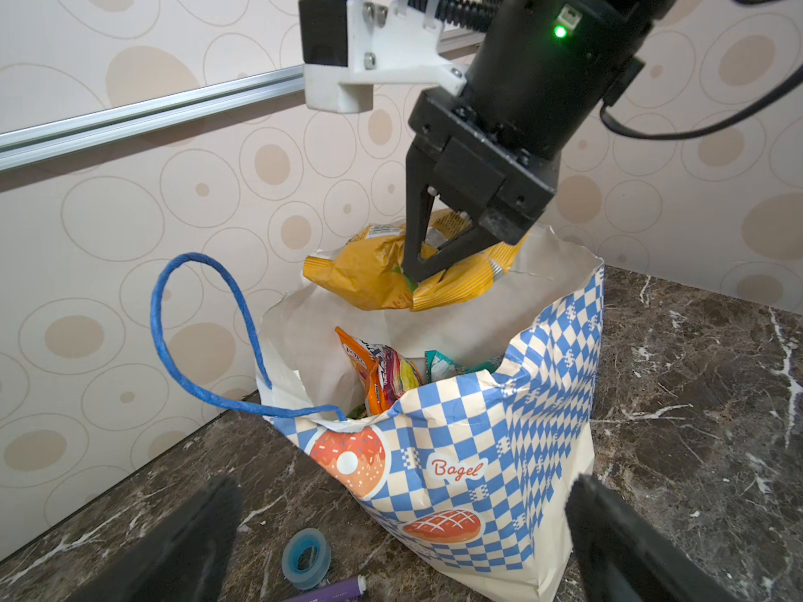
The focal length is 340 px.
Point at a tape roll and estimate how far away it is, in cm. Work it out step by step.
Location: (307, 555)
Edge pixels: (289, 541), (325, 577)
Size in the image = sqrt((325 - 289)**2 + (577 - 541)**2) = 51 px
Real size ~ 5.4 cm
Distance = focal length * real size / size in the image = 340 * 5.4 / 51 = 36.0 cm
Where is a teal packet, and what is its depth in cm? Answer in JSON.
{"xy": [439, 365], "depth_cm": 46.7}
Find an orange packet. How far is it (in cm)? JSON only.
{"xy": [374, 375], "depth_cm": 37.1}
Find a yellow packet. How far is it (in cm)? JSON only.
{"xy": [368, 270], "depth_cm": 23.5}
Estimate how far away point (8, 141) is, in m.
0.342
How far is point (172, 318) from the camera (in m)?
0.523
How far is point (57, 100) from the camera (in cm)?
37.4
